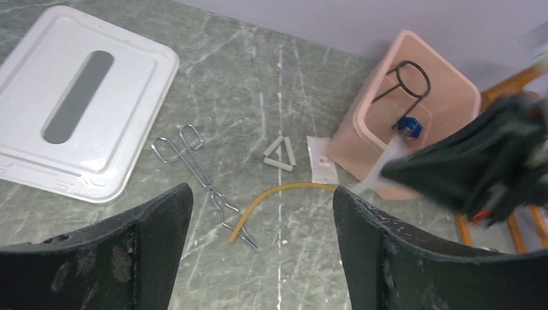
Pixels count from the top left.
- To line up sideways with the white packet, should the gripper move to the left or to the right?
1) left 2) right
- 2) right
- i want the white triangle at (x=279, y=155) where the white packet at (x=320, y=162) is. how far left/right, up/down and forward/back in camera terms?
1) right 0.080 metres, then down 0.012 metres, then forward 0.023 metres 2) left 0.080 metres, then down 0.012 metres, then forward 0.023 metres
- 1) right 0.080 metres, then down 0.012 metres, then forward 0.023 metres
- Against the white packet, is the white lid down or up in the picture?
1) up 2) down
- 1) up
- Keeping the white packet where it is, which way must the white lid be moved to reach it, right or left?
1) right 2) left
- 1) right
